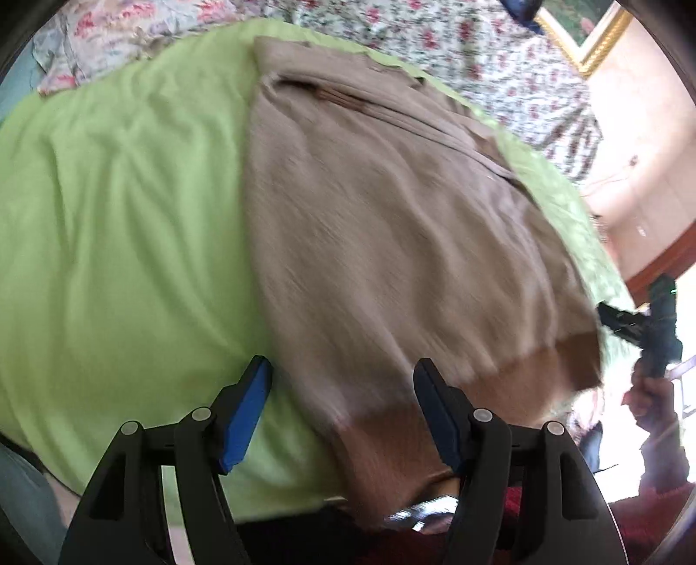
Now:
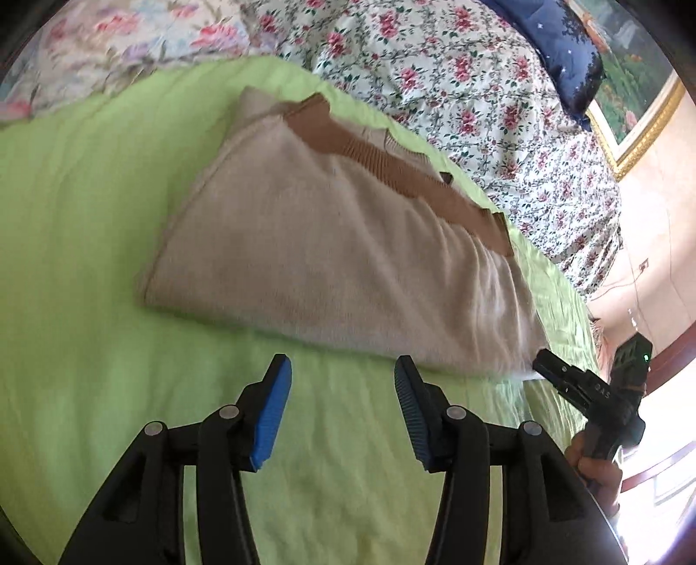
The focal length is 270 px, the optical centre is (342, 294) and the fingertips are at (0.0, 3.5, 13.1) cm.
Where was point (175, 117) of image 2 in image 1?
[207, 67]
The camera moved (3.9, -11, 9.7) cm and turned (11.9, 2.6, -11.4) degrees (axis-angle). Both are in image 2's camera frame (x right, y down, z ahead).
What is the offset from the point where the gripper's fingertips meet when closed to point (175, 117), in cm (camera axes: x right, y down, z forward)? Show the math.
Same point in image 1: (207, 67)
Lens distortion: too large to triangulate
Depth ≈ 18.3 cm
Right of the camera ≈ -16.4 cm
Down from the camera ≈ -17.3 cm
From the fingertips = (right, down, depth) − fingertips = (-16.4, -17.3, 18.3) − (0.0, 3.5, 13.1) = (-16.4, -20.8, 5.2) cm
Is that point where the fingertips would close? no
